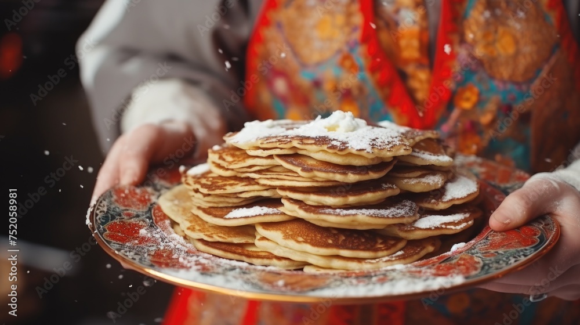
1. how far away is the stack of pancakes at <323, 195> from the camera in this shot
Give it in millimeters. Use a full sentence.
In this image, the depth of the stack of pancakes at <323, 195> is roughly 441 millimeters.
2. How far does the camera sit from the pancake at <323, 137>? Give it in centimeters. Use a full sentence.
From where the picture was taken, the pancake at <323, 137> is about 46.3 centimeters away.
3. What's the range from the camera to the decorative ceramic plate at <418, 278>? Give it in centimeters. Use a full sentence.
Relative to the camera, the decorative ceramic plate at <418, 278> sits at a depth of 39.0 centimeters.
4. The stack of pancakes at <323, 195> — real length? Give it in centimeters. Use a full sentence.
The overall length of the stack of pancakes at <323, 195> works out to 20.2 centimeters.
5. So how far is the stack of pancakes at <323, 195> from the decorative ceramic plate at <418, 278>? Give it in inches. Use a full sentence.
The 3D distance between the stack of pancakes at <323, 195> and the decorative ceramic plate at <418, 278> comes to 3.2 inches.
